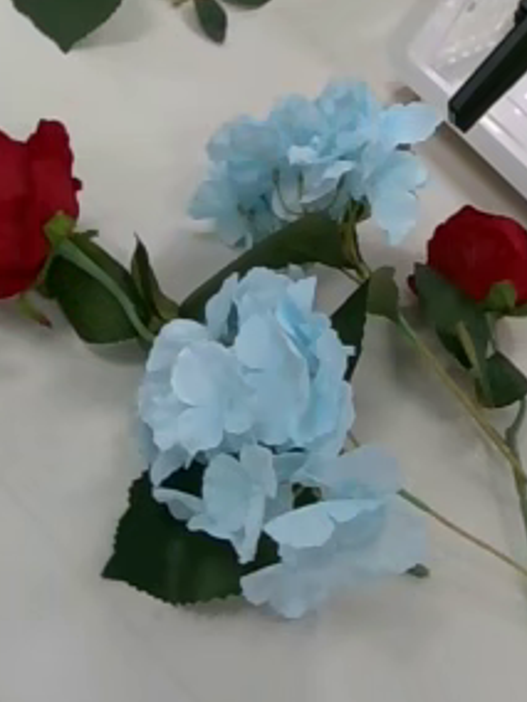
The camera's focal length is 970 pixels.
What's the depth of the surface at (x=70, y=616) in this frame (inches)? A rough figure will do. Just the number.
17
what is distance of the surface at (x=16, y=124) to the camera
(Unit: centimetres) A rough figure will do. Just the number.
56
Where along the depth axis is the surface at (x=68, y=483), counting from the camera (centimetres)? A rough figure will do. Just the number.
46
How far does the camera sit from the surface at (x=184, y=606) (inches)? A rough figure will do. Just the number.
18
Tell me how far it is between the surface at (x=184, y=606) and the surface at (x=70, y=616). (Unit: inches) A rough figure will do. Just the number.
2
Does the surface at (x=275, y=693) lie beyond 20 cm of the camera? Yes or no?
Yes.
